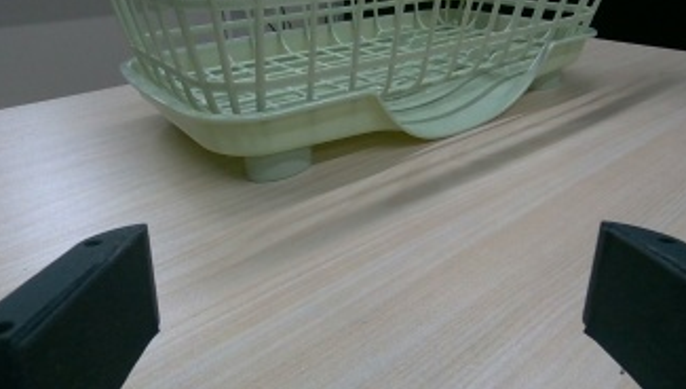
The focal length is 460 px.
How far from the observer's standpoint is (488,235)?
0.240m

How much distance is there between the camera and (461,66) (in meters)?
0.376

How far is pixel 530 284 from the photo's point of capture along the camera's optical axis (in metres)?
0.206

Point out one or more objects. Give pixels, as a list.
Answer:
- basket [351, 47]

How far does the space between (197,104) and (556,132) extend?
0.267m

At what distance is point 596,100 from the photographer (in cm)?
42.4

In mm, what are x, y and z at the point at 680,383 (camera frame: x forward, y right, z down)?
(73, 54, 30)

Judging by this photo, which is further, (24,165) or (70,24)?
(70,24)

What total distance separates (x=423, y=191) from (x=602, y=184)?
0.112 metres

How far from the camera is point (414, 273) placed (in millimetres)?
213

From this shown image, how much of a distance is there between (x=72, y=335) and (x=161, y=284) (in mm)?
153

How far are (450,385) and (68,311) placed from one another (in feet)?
0.438

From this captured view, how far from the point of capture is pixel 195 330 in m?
0.183

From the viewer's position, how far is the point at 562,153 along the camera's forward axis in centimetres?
32.6

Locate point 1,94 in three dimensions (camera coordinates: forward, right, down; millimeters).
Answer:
(1253, -952, -279)

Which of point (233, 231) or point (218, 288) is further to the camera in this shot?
point (233, 231)

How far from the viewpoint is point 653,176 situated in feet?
0.967

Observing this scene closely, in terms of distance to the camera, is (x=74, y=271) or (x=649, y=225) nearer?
(x=74, y=271)
